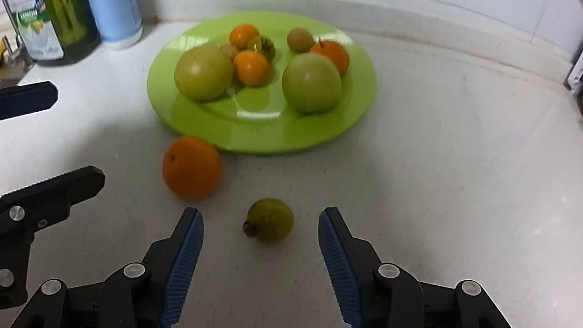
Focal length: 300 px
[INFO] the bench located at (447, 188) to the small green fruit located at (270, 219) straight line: 15.1 cm
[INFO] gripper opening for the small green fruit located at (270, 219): 2.9 cm
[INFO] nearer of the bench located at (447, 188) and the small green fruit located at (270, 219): the small green fruit
